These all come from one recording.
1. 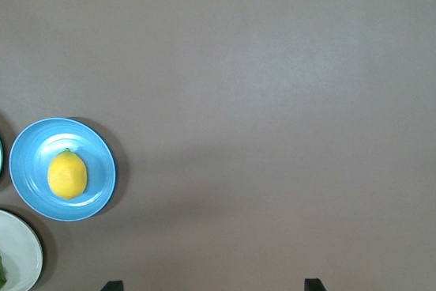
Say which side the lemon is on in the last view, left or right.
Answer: left
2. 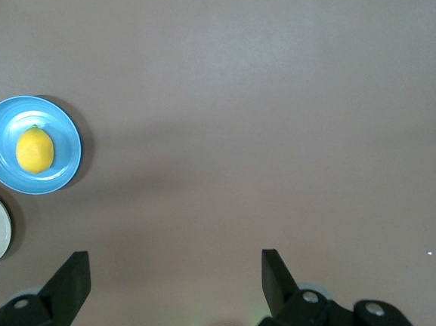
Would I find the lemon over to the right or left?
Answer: left
